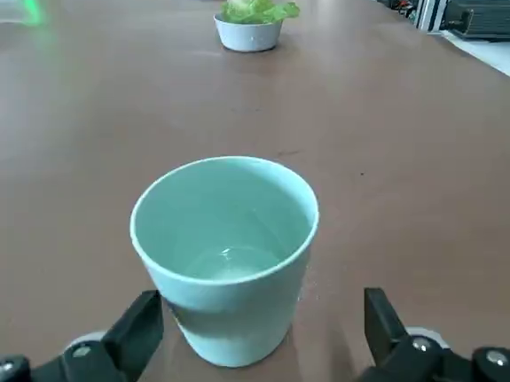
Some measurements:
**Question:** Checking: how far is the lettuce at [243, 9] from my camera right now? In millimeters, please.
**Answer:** 609 millimeters

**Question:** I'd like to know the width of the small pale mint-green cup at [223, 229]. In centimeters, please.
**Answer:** 6.9 centimeters

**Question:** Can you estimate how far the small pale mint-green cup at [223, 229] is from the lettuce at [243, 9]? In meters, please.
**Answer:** 0.525 meters

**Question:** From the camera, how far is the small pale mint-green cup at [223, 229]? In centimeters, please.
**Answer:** 19.6 centimeters

